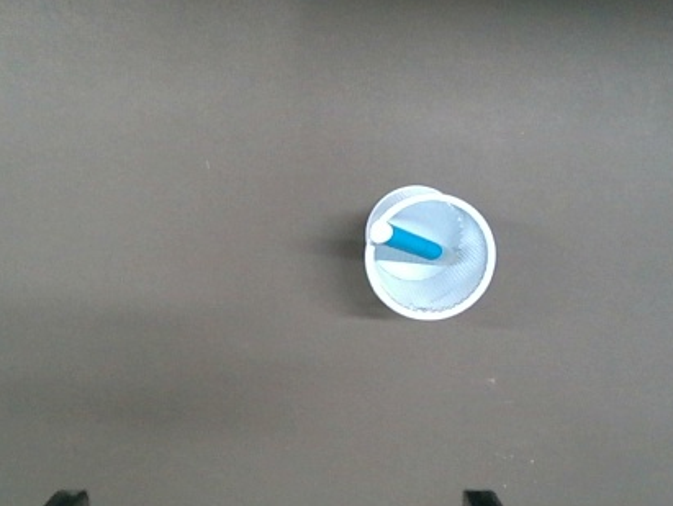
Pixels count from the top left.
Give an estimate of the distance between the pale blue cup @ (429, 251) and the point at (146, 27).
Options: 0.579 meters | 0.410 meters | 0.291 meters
0.291 meters
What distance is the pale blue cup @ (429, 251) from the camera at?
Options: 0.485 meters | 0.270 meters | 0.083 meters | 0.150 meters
0.485 meters
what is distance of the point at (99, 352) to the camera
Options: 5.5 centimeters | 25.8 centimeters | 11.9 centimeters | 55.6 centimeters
55.6 centimeters
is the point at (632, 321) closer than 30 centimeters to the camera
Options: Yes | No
No
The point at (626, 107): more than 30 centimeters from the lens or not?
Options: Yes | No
Yes
